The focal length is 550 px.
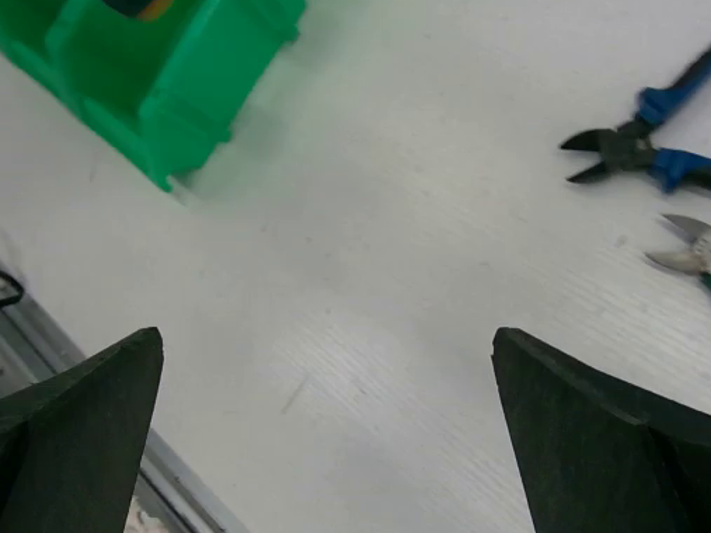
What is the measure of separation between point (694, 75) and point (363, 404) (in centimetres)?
24.6

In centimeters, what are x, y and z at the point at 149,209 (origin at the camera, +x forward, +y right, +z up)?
(41.9, -16.0, 4.4)

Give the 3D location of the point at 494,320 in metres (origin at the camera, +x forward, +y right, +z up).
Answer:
(0.309, 0.076, -0.030)

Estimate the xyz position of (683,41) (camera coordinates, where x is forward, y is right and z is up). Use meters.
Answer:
(0.296, 0.175, 0.120)

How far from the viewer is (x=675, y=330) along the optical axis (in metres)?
0.275

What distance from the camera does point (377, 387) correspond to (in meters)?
0.327

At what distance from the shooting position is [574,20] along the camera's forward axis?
320 mm

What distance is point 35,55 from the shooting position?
1.429ft

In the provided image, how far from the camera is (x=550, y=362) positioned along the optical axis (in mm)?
115

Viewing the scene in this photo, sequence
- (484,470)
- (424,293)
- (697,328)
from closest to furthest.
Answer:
(697,328), (484,470), (424,293)

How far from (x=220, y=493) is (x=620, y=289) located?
0.269m

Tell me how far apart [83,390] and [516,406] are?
9.5cm

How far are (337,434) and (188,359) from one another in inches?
4.79

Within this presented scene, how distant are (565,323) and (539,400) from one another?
19.0 cm

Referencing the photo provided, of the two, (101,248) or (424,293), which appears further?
(101,248)

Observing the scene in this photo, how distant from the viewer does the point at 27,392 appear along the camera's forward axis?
0.099 metres

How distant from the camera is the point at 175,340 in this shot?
0.388 metres

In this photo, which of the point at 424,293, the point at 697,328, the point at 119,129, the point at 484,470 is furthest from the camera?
the point at 119,129

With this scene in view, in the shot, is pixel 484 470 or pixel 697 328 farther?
pixel 484 470

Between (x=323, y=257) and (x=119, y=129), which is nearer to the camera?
(x=323, y=257)

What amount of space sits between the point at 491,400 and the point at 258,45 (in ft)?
0.903

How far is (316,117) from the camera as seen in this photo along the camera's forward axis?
0.376 meters

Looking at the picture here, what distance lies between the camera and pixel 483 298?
1.027ft
